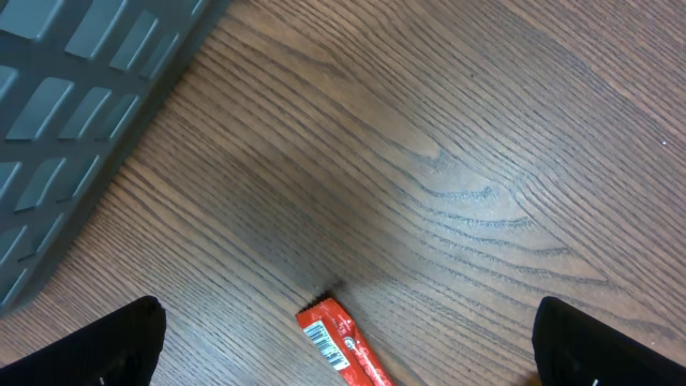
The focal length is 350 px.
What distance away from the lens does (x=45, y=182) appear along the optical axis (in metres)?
0.158

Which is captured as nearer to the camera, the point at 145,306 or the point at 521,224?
the point at 145,306

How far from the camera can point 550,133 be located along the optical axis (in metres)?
0.214

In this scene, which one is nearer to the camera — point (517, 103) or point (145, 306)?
point (145, 306)

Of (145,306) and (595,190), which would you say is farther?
(595,190)

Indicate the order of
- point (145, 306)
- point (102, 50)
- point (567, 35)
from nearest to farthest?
point (145, 306)
point (102, 50)
point (567, 35)

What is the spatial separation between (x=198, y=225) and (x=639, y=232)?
0.281m

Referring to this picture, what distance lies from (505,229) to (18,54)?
0.792 ft

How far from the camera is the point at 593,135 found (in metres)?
0.213

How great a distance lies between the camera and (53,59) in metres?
0.120

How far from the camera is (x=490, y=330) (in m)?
0.225

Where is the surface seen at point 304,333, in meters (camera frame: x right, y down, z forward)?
(-0.027, 0.093, 0.230)

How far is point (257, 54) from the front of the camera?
21.6cm

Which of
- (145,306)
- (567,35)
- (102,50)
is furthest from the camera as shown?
(567,35)

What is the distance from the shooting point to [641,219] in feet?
0.709

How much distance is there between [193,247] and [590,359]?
21.6cm

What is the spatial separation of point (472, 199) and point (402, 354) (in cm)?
11.1

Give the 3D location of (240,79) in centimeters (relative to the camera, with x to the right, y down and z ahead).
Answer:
(-6.5, -7.1, 21.7)

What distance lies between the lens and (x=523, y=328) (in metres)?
0.225

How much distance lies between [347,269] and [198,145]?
0.408 feet

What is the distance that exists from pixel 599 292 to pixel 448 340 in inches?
3.99

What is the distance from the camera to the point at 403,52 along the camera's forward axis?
0.698 feet

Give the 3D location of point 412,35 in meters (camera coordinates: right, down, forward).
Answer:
(0.041, -0.096, 0.212)
